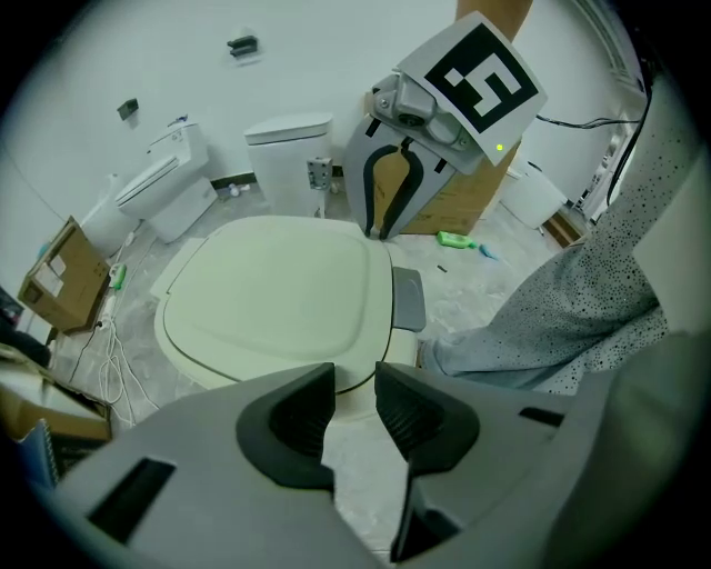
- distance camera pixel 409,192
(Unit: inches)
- approx. 6 inches
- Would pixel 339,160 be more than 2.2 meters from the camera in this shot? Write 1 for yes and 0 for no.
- 0
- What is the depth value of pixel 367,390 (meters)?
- approx. 0.10 meters
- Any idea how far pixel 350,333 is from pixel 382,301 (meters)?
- approx. 0.04 meters
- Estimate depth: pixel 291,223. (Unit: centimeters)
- approx. 18 centimeters
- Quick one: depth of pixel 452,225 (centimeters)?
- approx. 83 centimeters
